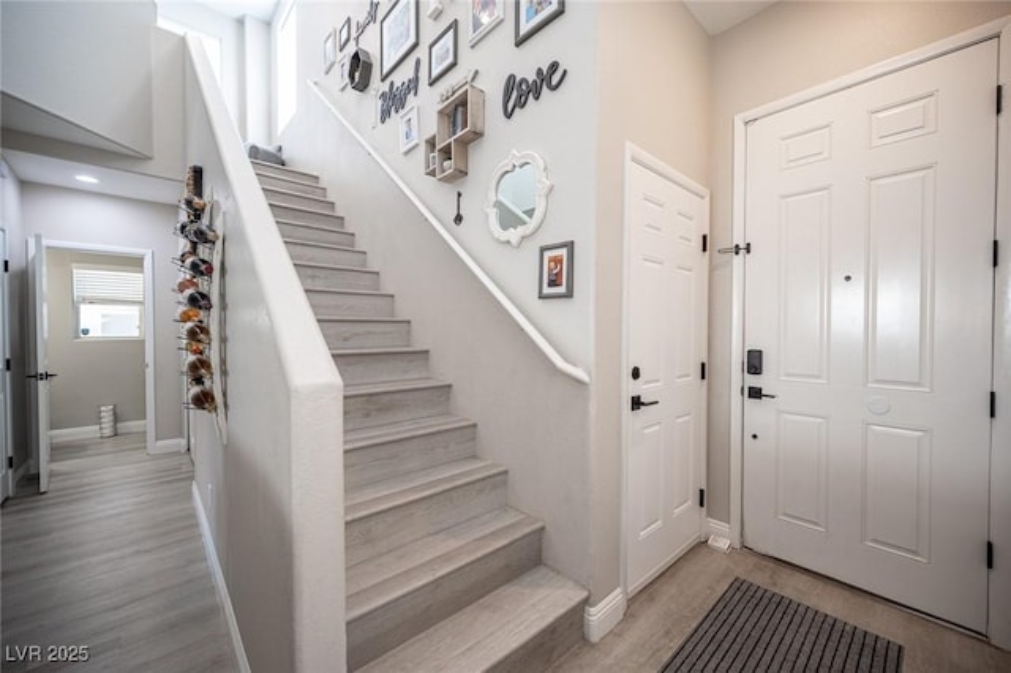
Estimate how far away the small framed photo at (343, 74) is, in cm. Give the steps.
Edge pixels: (344, 55), (342, 90)
True size ≈ 31.2 cm
Size in the image = √((344 − 342)² + (90 − 55)²) = 35 px
Focal length ≈ 410 px
Depth = focal length × true size ÷ size in the image = 410 × 31.2 ÷ 35 = 365.5 cm
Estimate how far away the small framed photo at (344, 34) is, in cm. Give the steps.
Edge pixels: (344, 19), (344, 49)
True size ≈ 27.1 cm
Size in the image = 49 − 19 = 30 px
Depth = focal length × true size ÷ size in the image = 410 × 27.1 ÷ 30 = 370.4 cm
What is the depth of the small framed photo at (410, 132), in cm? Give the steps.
Edge pixels: (409, 108), (409, 151)
True size ≈ 28.9 cm
Size in the image = 151 − 108 = 43 px
Depth = focal length × true size ÷ size in the image = 410 × 28.9 ÷ 43 = 275.6 cm
